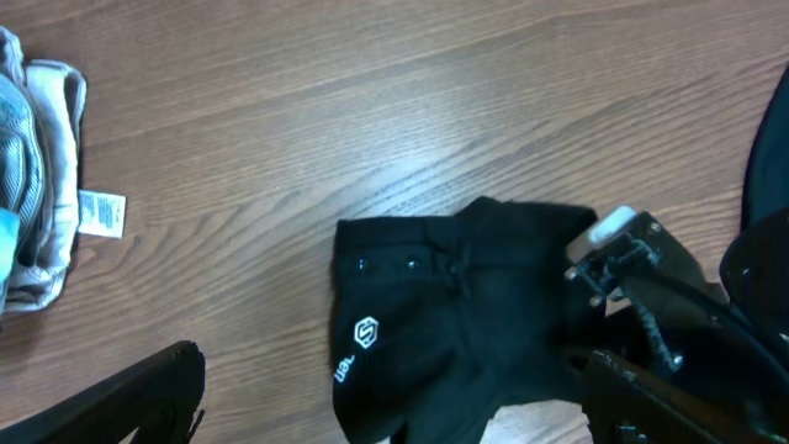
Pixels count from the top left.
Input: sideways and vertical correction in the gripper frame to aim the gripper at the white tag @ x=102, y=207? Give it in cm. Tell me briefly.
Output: Shift 25.8 cm left and 7.0 cm down.
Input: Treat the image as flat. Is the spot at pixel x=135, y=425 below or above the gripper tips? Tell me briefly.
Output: In the image, the spot at pixel x=135, y=425 is below the gripper tips.
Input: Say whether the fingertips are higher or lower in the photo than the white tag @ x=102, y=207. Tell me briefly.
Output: In the photo, the fingertips appear lower than the white tag @ x=102, y=207.
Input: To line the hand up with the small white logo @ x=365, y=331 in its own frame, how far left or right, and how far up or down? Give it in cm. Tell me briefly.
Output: It's 2.3 cm left and 14.0 cm down.
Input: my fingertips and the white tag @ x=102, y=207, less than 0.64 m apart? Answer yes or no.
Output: yes
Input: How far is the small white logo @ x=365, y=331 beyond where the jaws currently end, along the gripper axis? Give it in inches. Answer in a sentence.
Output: Along the gripper's pointing direction, the small white logo @ x=365, y=331 lies ahead of the fingertips by 6.8 in.
